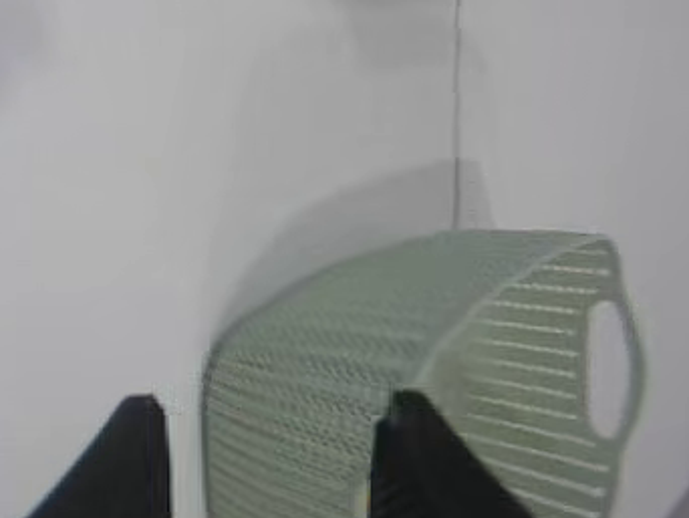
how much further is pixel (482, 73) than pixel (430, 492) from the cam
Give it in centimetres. 43.0
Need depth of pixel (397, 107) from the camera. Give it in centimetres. 45.7
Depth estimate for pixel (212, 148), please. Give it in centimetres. 35.5
